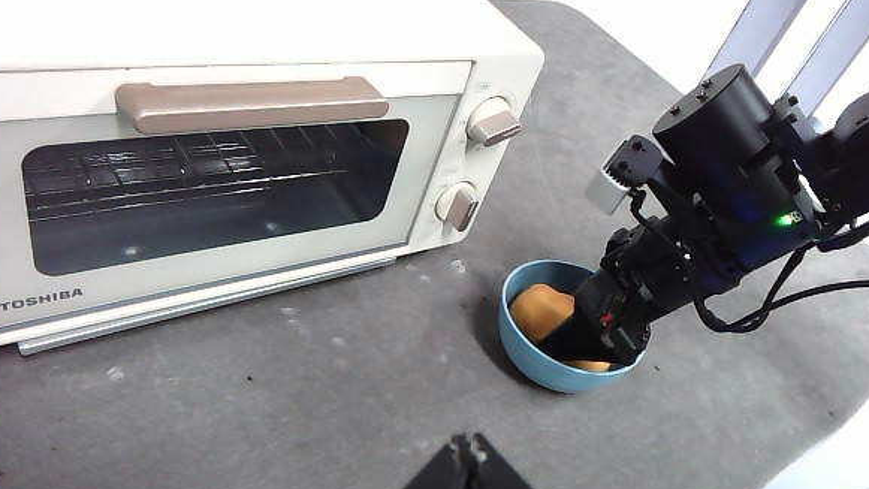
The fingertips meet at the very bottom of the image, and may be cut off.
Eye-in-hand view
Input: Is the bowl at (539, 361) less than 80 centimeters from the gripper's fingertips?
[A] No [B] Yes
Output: [B]
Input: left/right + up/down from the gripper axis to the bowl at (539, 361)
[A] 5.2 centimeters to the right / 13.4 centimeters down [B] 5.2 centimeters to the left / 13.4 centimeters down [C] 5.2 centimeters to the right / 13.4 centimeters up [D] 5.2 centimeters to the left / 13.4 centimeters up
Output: [A]
